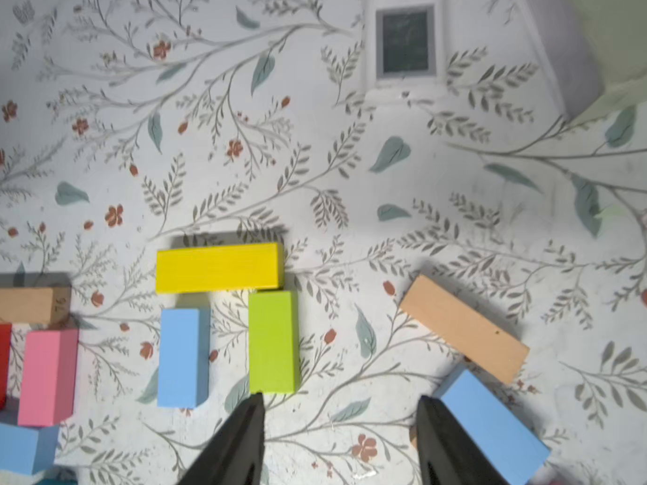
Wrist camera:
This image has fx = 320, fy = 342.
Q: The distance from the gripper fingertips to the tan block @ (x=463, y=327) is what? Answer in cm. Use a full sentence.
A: The separation between the fingertips and the tan block @ (x=463, y=327) measures 12 cm.
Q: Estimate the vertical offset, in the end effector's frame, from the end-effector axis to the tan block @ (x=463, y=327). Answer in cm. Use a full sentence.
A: The TCP, moving up or down in the gripper's own frame to center on the tan block @ (x=463, y=327), needs to go 4 cm down.
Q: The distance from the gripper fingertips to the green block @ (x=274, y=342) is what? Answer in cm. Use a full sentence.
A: The separation between the fingertips and the green block @ (x=274, y=342) measures 12 cm.
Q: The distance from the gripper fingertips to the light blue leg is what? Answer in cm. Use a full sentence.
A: The separation between the fingertips and the light blue leg measures 16 cm.
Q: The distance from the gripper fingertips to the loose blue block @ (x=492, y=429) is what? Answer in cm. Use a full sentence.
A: The separation between the fingertips and the loose blue block @ (x=492, y=429) measures 13 cm.
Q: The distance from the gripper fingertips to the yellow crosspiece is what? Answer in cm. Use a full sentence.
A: The separation between the fingertips and the yellow crosspiece measures 15 cm.
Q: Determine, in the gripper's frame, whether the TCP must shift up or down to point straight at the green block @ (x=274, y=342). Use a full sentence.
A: In the tool frame, the vertical direction toward the green block @ (x=274, y=342) is down.
